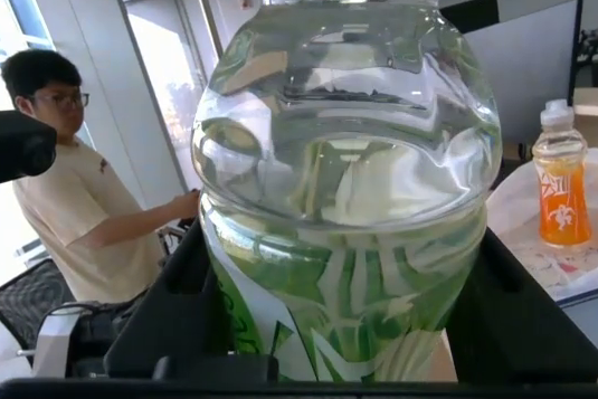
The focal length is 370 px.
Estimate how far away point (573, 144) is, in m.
0.51
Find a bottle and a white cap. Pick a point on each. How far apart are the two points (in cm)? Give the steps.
Bottle: at (561, 146), depth ~ 51.4 cm
White cap: at (557, 115), depth ~ 51.2 cm
Offset in the image plane ~ 4.5 cm
Depth offset = 51.4 - 51.2 = 0.2 cm
Total distance = sqrt(offset in the image plane**2 + depth offset**2) = sqrt(4.5**2 + 0.2**2) = 4.5 cm
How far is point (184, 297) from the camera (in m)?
0.08
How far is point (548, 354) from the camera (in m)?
0.06
